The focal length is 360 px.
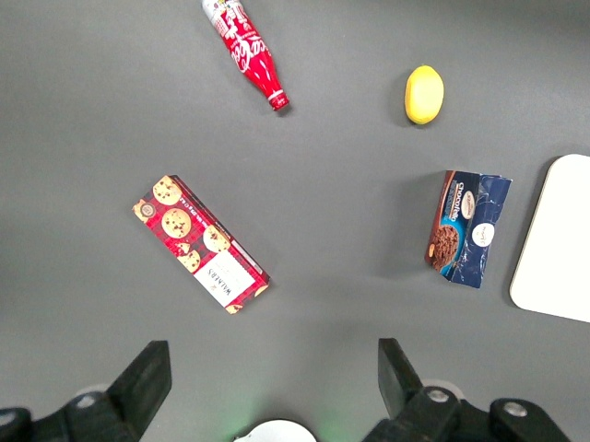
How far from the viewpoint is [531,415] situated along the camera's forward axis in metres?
0.09

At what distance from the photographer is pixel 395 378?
11.8 cm

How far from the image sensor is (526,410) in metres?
0.09

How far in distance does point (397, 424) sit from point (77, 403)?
0.09 metres

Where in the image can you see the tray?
[557,241]

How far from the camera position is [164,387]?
0.14 meters

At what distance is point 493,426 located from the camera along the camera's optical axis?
9.6 cm

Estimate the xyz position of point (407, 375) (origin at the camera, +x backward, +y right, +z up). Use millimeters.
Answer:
(-120, 37, -50)

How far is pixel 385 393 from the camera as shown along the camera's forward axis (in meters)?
0.13

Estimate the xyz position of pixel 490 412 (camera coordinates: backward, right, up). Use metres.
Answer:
(-0.099, 0.054, -0.052)

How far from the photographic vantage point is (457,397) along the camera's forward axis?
10.5 cm

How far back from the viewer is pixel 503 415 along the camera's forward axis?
0.306 feet

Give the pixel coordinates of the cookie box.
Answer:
(469, 228)
